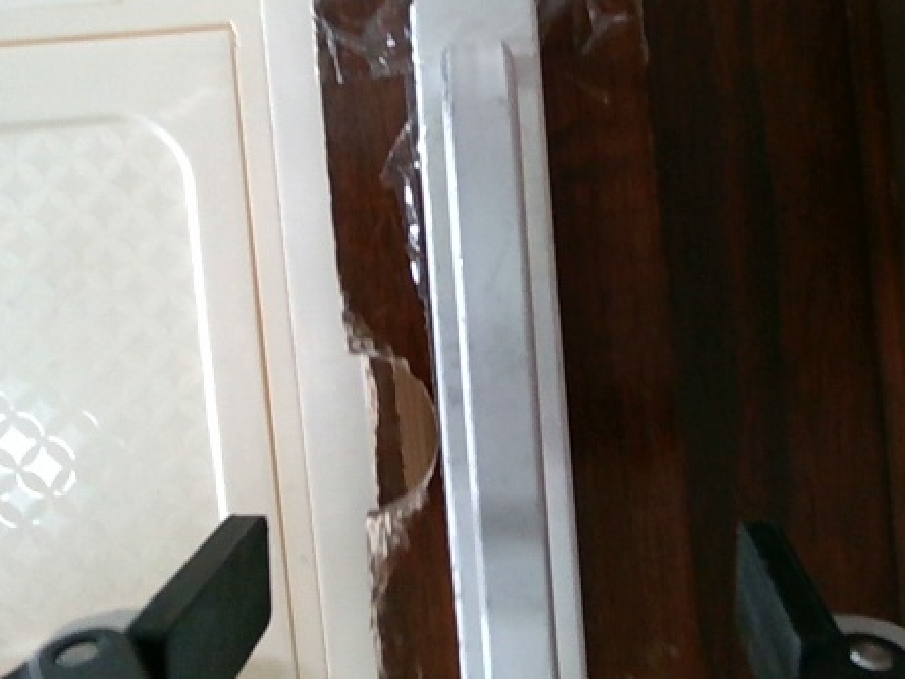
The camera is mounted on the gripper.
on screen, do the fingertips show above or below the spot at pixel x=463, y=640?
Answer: above
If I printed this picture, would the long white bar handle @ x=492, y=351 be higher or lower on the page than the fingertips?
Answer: higher
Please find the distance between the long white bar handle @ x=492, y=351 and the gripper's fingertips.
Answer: approx 30 millimetres
